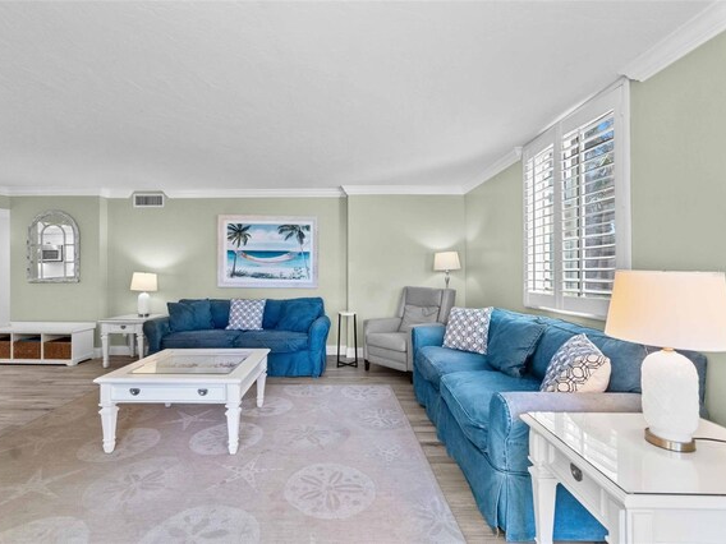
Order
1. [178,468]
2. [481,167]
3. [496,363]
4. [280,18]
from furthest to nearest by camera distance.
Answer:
1. [481,167]
2. [496,363]
3. [178,468]
4. [280,18]

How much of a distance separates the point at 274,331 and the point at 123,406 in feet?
5.74

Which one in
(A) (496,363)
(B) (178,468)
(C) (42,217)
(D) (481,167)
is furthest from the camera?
(C) (42,217)

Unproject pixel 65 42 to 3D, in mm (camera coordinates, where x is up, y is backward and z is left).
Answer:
(1216, -1833, 1577)

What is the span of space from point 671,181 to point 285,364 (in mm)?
3666

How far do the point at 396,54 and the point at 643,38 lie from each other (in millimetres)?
1237

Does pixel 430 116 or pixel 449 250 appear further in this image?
pixel 449 250

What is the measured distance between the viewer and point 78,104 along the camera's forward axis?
2.51 meters

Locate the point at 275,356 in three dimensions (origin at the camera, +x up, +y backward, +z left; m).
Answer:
(-0.99, -4.12, 1.02)

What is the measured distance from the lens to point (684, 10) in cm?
168

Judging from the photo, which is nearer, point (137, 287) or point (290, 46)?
point (290, 46)

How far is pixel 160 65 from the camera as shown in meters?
2.05

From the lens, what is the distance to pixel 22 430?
2653 millimetres

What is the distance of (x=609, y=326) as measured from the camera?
145cm

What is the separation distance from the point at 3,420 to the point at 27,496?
1467mm

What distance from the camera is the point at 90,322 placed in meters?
5.04

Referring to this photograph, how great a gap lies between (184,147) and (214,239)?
6.52 ft

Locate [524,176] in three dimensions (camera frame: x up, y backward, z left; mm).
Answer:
(892, -3419, -1505)

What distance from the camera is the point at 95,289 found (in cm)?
503

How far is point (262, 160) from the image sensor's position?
383 cm

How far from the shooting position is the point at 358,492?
1.99 meters

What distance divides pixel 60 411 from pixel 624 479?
157 inches

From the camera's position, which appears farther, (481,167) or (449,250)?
(449,250)
